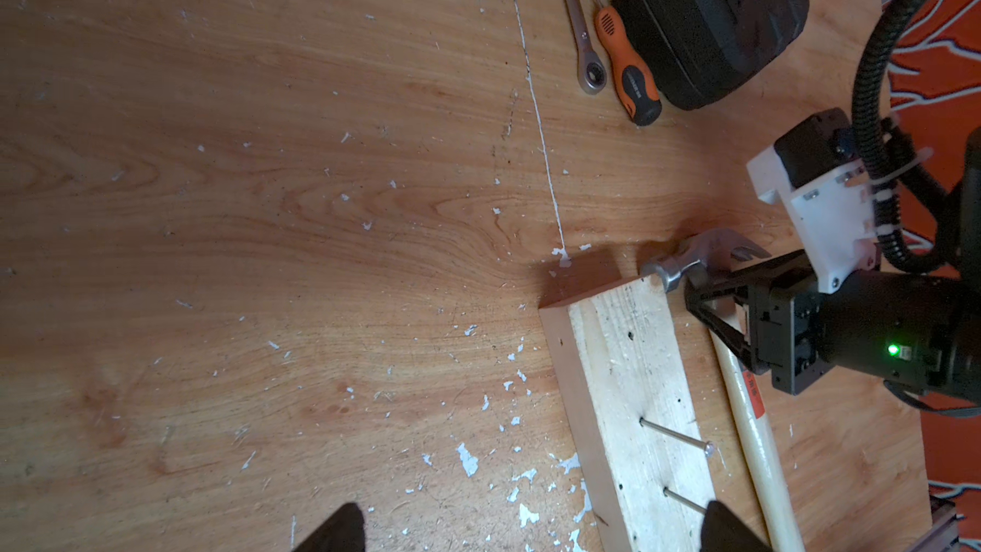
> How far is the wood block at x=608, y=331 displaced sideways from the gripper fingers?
Right: 4.7 cm.
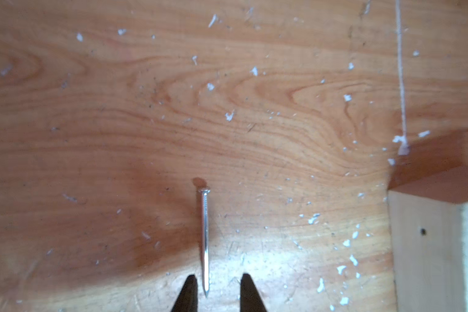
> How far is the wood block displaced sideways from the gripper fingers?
Right: 12.5 cm.
